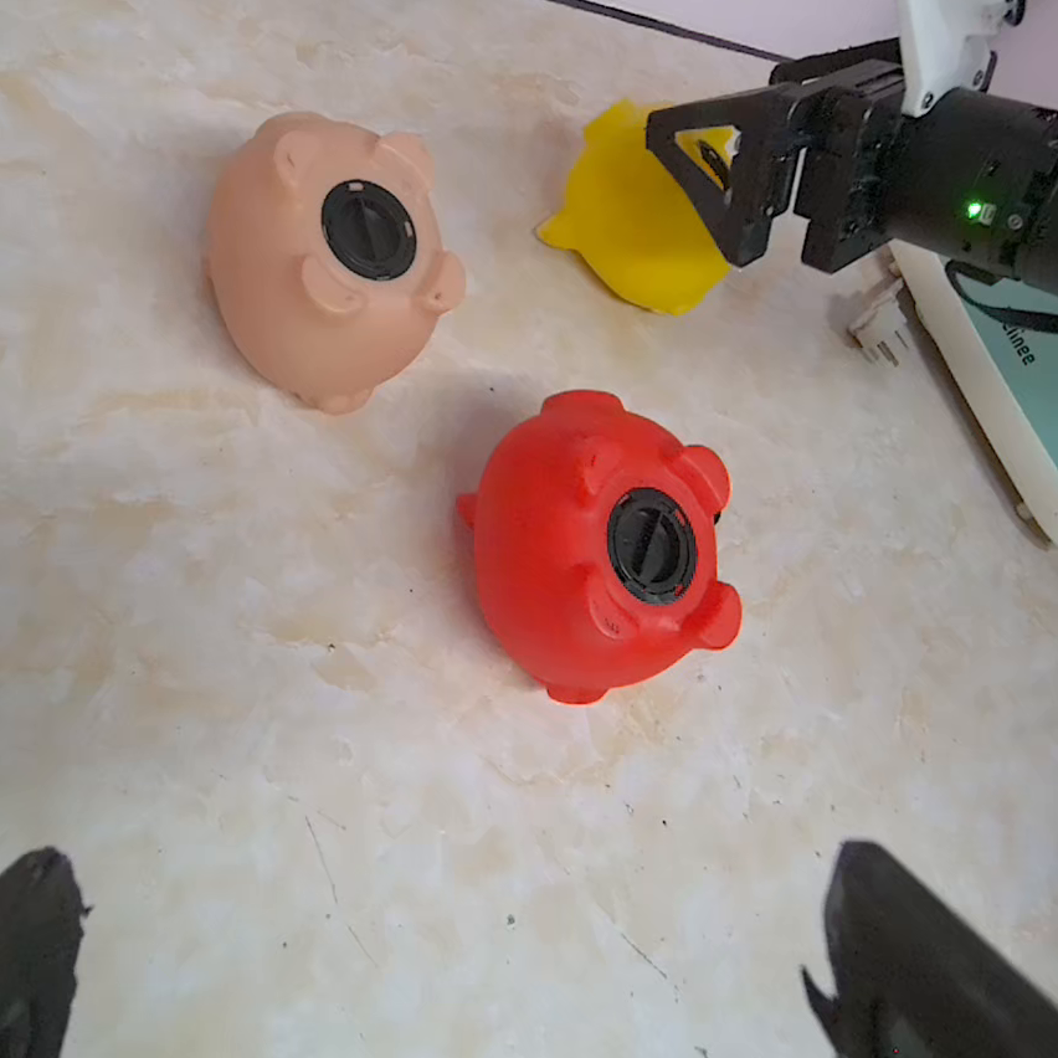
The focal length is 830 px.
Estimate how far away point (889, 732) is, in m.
0.454
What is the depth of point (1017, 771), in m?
0.478
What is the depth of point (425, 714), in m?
0.358
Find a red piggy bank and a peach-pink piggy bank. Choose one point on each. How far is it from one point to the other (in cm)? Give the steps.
Red piggy bank: at (596, 506), depth ≈ 32.1 cm
Peach-pink piggy bank: at (339, 278), depth ≈ 33.0 cm
Gap in the image plane ≈ 13.0 cm
Depth gap = 33.0 - 32.1 = 0.9 cm
Total distance = √(gap in the image plane² + depth gap²) = √(13.0² + 0.9²) = 13.0 cm
